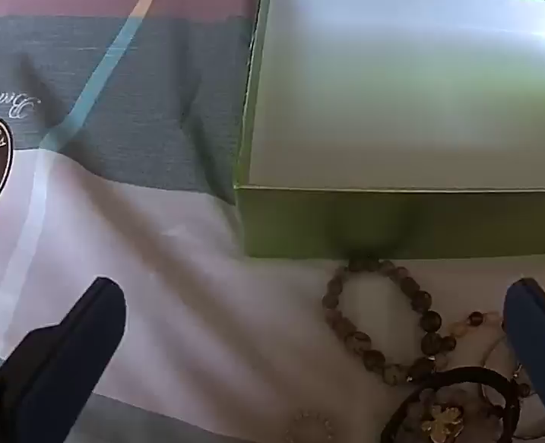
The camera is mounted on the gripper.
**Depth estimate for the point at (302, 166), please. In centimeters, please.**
27.5 cm

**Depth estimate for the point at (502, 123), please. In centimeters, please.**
28.5 cm

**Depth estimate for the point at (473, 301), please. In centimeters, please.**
23.1 cm

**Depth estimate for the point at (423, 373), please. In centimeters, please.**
21.5 cm

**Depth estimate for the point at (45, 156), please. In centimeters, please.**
27.0 cm

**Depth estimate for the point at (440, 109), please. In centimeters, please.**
29.3 cm

